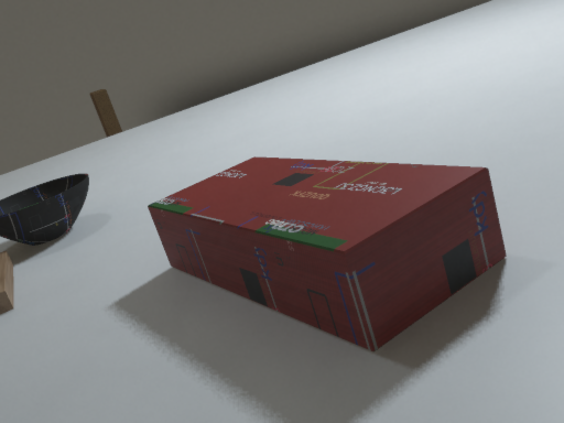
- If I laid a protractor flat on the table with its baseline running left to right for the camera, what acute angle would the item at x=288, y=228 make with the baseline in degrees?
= 55
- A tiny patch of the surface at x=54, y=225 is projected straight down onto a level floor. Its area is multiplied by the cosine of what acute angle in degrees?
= 45
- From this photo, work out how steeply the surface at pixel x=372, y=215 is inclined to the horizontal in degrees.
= 0
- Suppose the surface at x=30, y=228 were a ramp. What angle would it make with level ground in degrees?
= 50
